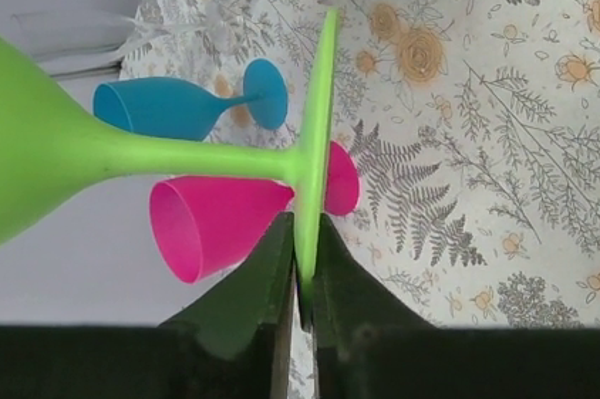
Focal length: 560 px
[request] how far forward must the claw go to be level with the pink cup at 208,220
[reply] Estimated 13.9 cm.
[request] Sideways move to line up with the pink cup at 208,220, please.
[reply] About 7.4 cm left.
